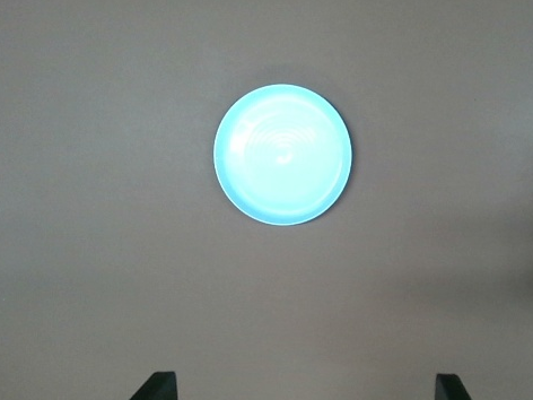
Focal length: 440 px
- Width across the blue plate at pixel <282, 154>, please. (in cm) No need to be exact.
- I'd put it at 18 cm.
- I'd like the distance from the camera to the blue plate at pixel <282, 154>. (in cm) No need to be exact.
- Somewhere near 59 cm.
